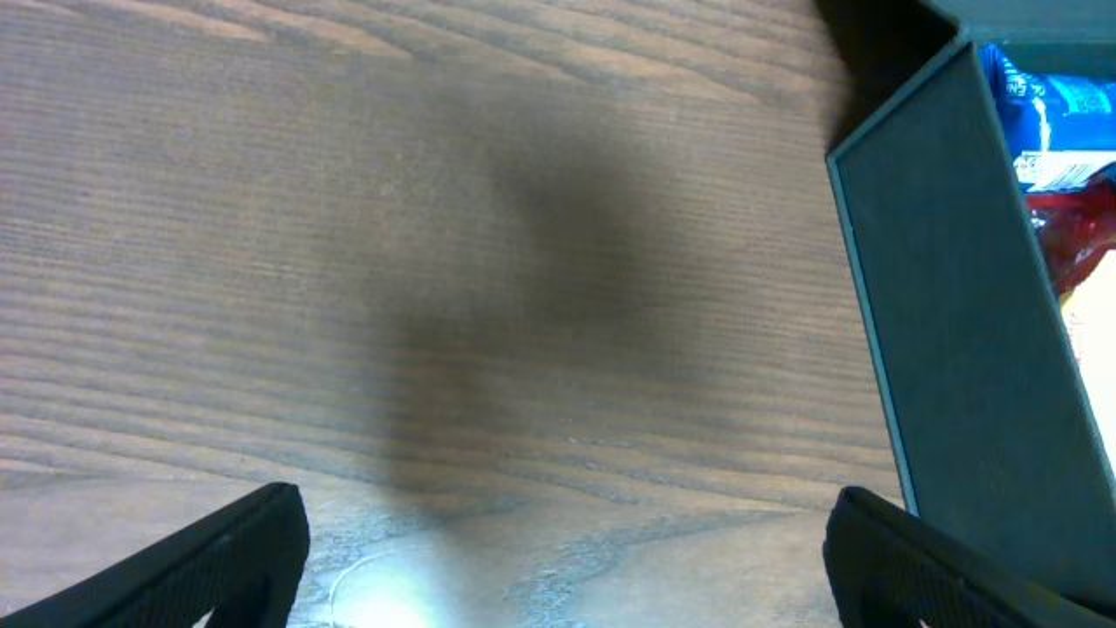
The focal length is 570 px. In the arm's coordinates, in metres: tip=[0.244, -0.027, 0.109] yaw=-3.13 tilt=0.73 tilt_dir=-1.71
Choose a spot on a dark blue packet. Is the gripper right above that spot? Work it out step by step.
Dark blue packet: pixel (1055, 107)
Spot straight below the gripper: (515, 489)
Gap right in the picture ≈ 0.185 m
Gap up in the picture ≈ 0.133 m
Picture right, in the arm's axes = (cos(yaw), sin(yaw)) = (cos(-3.13), sin(-3.13)) = (-1.000, -0.012)
Picture up, in the arm's axes = (-sin(yaw), cos(yaw)) = (0.012, -1.000)
Move = gap right · picture right + gap up · picture up = 0.185 · (-1.000, -0.012) + 0.133 · (0.012, -1.000) = (-0.183, -0.135) m
Goal = tip + move = (0.244, -0.027) + (-0.183, -0.135) = (0.061, -0.162) m
Distance to move = √((-0.183)² + (-0.135)²) = 0.227 m
Lined up (within 0.02 m)? 0.227 ≥ 0.02, so no
